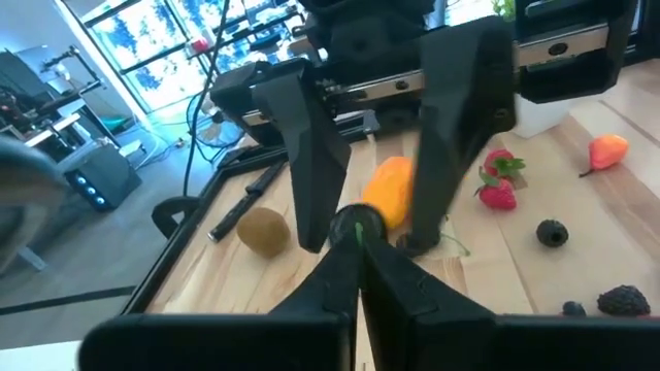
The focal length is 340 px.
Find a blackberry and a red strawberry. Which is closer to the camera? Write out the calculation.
Blackberry: at (551, 230), depth ≈ 28.8 cm
Red strawberry: at (496, 191), depth ≈ 34.1 cm
Compare the depths: 28.8 < 34.1
Answer: blackberry
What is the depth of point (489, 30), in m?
0.109
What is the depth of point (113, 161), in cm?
337.0
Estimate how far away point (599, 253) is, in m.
0.275
